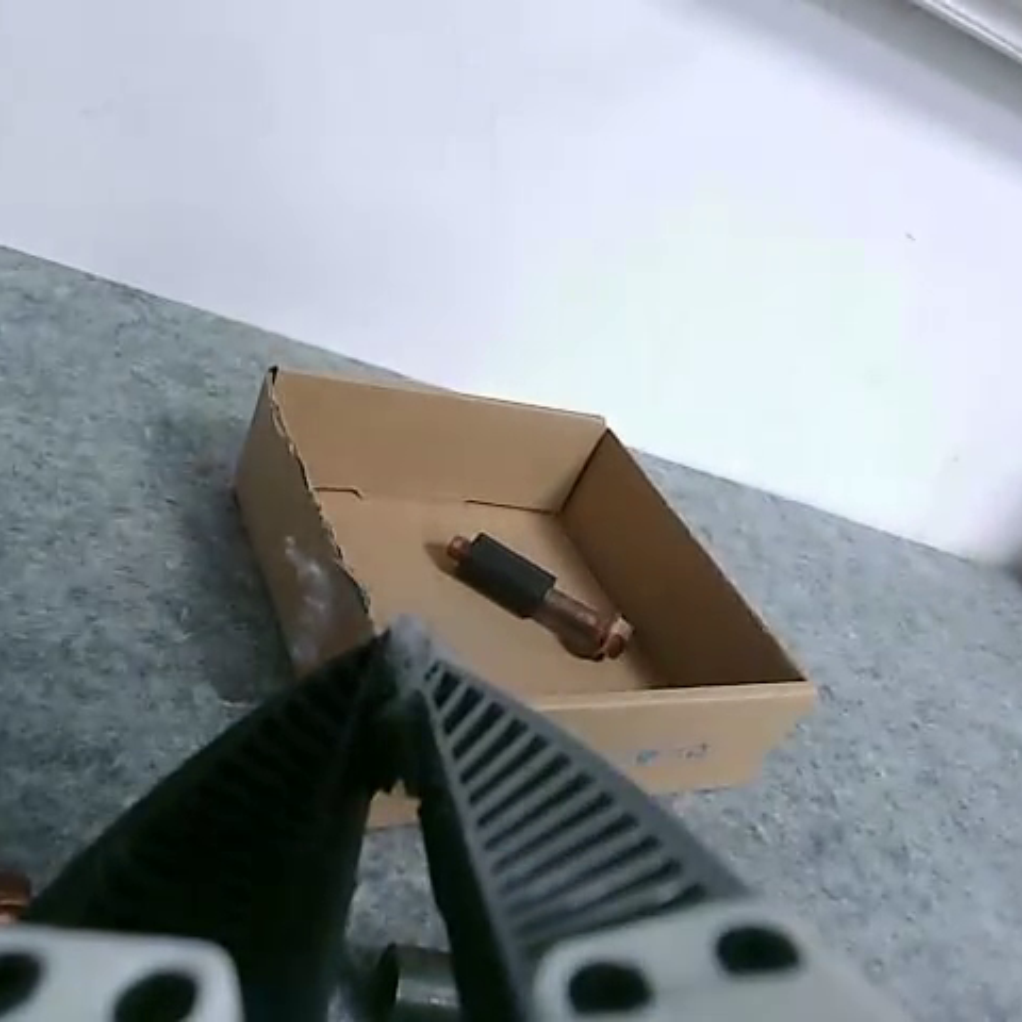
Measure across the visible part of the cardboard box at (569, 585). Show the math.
Actual size ≈ 20.0 cm
Edge pixels: (236, 475), (788, 658)
Apparent size = √((788 − 236)² + (658 − 475)²) = 582 px
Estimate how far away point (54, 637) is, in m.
0.268
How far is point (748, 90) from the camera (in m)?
0.423
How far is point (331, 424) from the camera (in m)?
0.350
